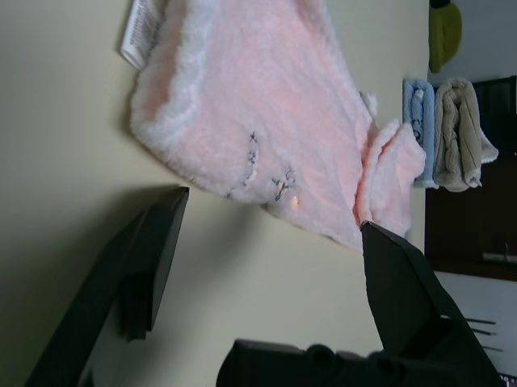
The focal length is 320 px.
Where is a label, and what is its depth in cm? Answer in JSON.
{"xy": [139, 31], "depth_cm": 11.3}
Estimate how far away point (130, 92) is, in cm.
11.1
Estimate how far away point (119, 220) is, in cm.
10.7
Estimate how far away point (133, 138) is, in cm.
11.2
